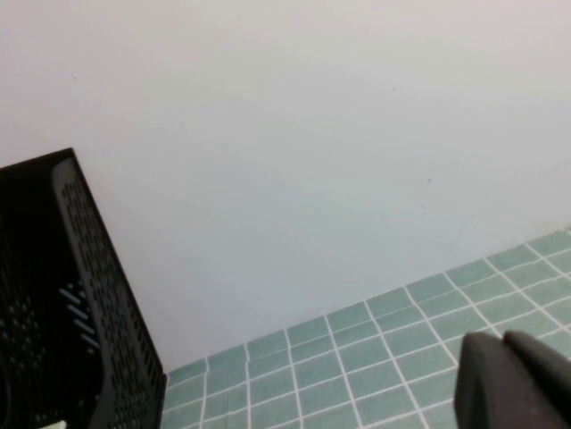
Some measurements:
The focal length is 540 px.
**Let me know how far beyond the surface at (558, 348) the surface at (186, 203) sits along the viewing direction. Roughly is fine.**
65 mm.

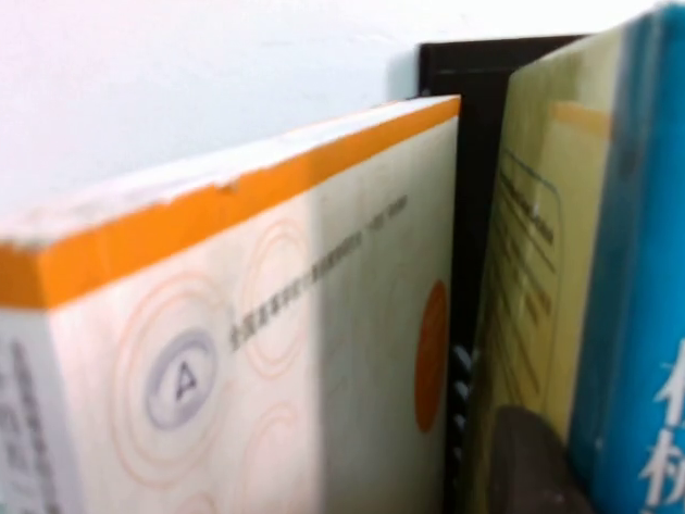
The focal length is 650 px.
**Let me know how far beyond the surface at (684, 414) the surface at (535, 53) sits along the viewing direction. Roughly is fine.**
170 mm.

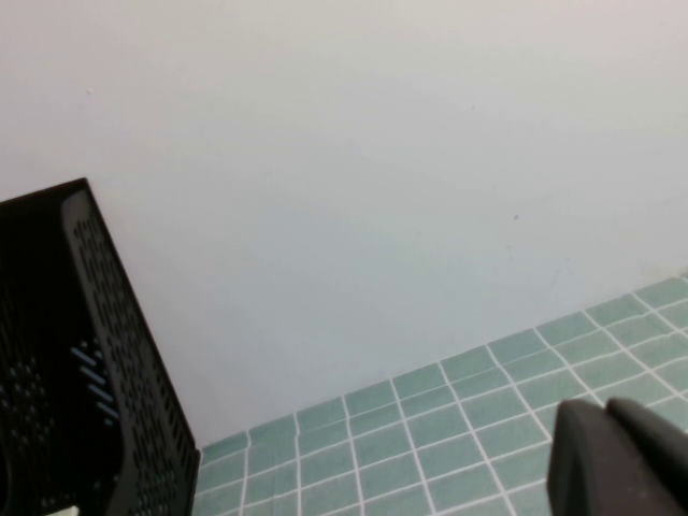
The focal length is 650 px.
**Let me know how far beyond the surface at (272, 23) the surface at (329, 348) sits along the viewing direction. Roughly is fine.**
94 mm.

